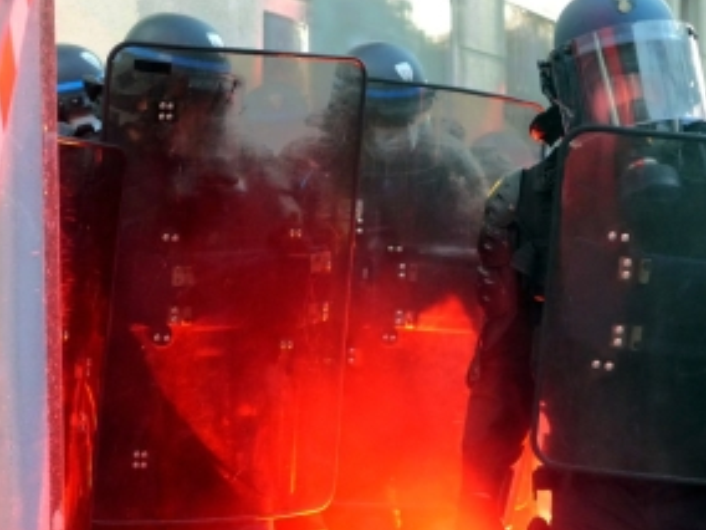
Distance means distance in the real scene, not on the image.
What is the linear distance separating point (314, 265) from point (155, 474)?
614 mm

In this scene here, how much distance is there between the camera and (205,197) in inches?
161

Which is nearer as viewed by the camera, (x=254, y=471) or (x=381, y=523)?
(x=254, y=471)

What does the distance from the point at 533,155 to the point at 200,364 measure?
1572 mm

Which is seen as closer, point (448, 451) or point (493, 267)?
point (493, 267)

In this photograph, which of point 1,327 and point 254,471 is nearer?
point 1,327

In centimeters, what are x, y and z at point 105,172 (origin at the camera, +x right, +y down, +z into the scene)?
(-54, -20, 390)

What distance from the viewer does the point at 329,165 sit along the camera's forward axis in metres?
4.20

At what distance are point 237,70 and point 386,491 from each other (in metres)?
1.52

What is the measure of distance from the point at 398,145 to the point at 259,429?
121cm

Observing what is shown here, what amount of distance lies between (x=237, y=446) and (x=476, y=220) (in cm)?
127

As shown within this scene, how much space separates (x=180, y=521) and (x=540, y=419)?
37.1 inches

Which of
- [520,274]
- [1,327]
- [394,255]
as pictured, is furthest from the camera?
[394,255]

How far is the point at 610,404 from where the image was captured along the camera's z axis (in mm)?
3622

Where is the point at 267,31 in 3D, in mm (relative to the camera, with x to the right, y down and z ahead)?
(-399, -1089, 8304)

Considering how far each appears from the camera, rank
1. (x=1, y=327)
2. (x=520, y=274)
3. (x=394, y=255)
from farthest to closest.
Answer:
(x=394, y=255), (x=520, y=274), (x=1, y=327)

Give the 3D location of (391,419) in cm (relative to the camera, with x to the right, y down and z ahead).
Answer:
(11, 44, 506)

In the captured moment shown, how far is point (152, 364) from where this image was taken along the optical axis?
4.08 meters

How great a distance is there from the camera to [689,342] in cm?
358

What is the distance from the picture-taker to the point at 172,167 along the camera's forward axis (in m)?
4.07

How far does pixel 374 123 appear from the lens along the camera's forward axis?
507cm

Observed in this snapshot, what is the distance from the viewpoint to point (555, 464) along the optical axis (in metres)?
3.65

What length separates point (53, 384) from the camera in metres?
2.64
